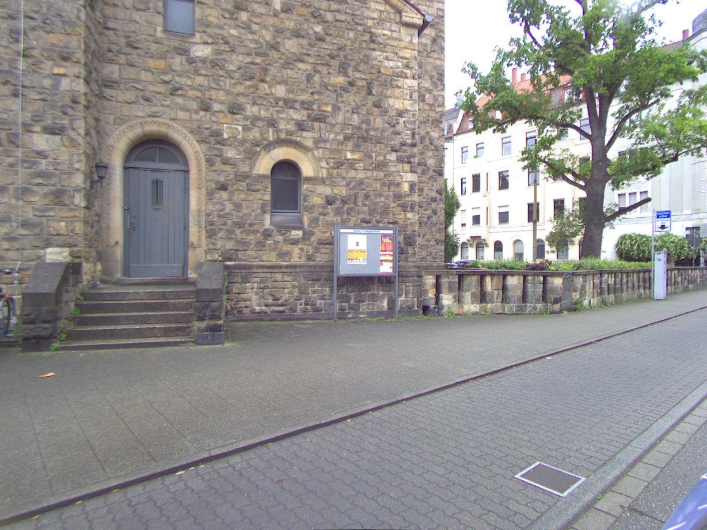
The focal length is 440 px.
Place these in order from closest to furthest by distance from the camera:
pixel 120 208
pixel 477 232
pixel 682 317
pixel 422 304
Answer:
pixel 120 208
pixel 422 304
pixel 682 317
pixel 477 232

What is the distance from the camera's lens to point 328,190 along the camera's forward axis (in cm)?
969

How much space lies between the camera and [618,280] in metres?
14.1

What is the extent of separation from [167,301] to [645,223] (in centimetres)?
4057

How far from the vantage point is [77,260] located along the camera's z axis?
7.47m

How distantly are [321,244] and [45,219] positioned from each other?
4941mm

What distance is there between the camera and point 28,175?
7.25 meters

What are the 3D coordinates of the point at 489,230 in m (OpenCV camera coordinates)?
(14.98, -3.68, 47.95)

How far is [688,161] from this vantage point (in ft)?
112

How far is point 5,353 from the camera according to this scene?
6.11 metres

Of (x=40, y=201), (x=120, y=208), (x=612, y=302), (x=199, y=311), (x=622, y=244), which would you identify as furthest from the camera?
(x=622, y=244)

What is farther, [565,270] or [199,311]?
[565,270]

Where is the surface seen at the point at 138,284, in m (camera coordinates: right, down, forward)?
(-4.18, 0.36, 8.65)

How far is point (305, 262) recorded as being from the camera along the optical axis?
952 centimetres

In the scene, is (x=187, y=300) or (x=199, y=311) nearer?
(x=199, y=311)

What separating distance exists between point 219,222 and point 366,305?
3.58m

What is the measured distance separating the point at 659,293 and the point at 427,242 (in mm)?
9040

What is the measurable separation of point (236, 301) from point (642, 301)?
1283 centimetres

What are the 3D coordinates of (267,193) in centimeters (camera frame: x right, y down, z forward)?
(-181, -146, 932)

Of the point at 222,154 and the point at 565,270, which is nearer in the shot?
the point at 222,154

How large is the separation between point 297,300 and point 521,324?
475 centimetres

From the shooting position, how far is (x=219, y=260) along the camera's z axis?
24.2 feet

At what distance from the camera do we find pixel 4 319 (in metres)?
7.07
